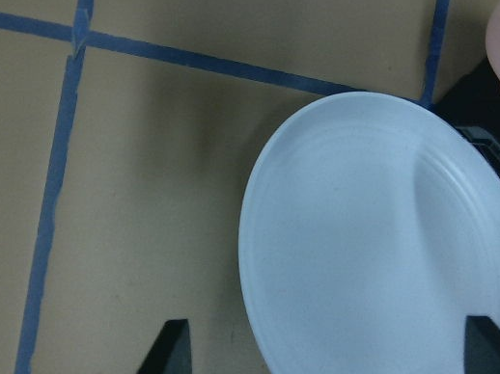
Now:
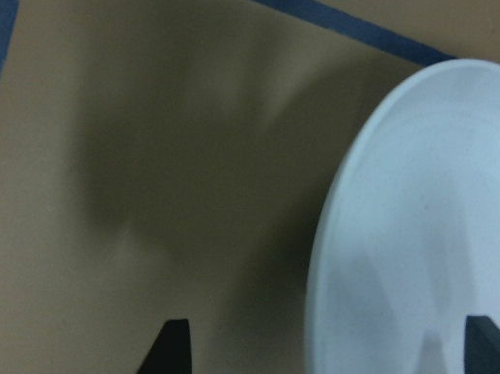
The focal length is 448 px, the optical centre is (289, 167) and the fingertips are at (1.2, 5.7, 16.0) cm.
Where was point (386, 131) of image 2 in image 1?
[297, 139]
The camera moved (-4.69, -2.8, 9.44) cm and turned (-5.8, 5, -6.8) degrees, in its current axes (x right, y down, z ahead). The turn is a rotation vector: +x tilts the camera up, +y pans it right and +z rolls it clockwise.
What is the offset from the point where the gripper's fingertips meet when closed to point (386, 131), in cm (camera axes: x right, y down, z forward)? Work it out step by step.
Match in image 1: (297, 139)
Lens distortion: small
With the camera's turn undone = (297, 139) rotated by (5.8, -5, 6.8) degrees = (264, 92)
Parallax in x = 264 − 386 = -122 px
Pixels from centre = 264 − 289 = -25 px
Depth = (focal length × move right − pixels from centre × move ahead) / parallax = (448 × (-4.69) − (-25) × 9.44) / (-122) = (-2101.12 − (-236)) / (-122) = -1865.12 / (-122) = 15.3 cm
Right of the camera = (x − centre x) × depth / focal length = (386 − 289) × 15.3 / 448 = 3.3 cm
Down from the camera = (y − centre y) × depth / focal length = (131 − 167) × 15.3 / 448 = -1.2 cm
From the fingertips = (right, down, depth) − fingertips = (3.3, -1.2, 15.3) − (1.2, 5.7, 16.0) = (2.1, -6.9, -0.7) cm
Between the fingers? no
